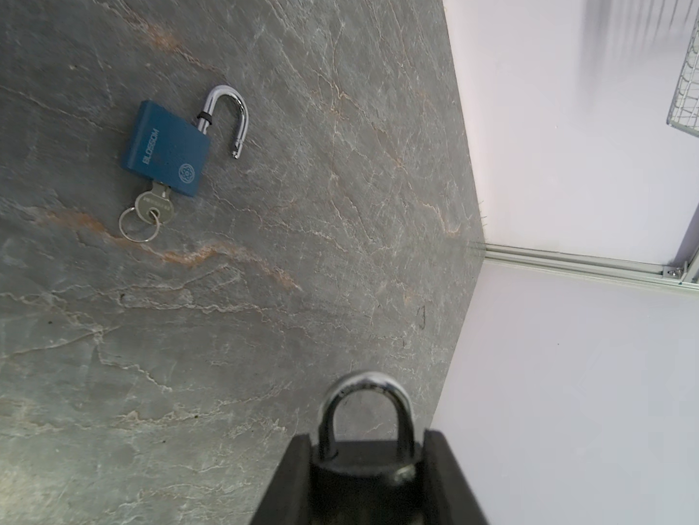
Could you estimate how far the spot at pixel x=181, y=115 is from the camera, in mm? roughly 195 millimeters
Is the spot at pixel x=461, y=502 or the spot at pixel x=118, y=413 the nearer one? the spot at pixel x=461, y=502
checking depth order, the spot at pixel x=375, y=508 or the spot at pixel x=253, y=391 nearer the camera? the spot at pixel x=375, y=508
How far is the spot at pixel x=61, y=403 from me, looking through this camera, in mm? roughly 168 millimeters
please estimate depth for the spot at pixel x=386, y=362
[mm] roughly 449 millimeters
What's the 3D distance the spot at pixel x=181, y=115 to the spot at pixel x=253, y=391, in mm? roughly 193 millimeters
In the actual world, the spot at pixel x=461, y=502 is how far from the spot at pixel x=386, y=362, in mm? roughly 393 millimeters
